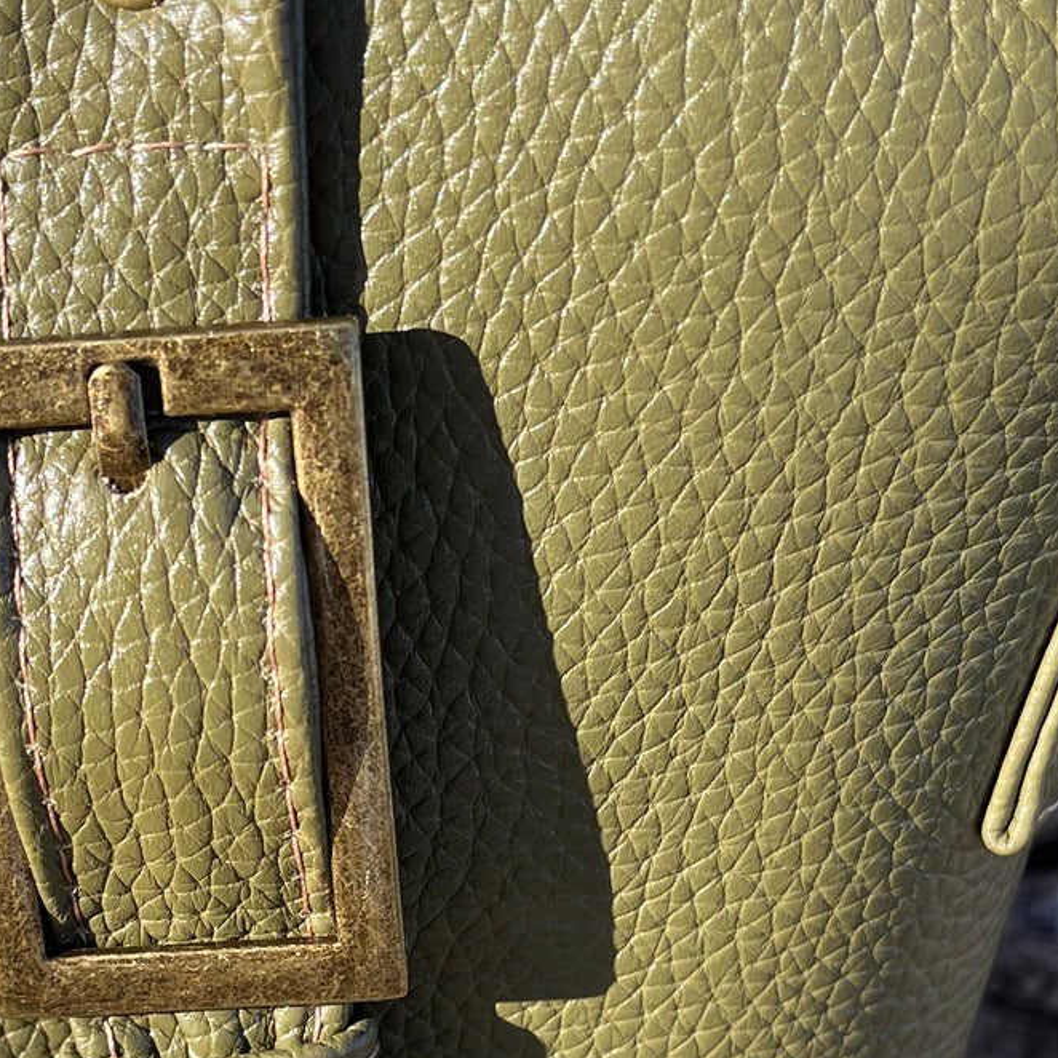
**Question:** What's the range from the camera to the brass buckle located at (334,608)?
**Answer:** approximately 0.276 m

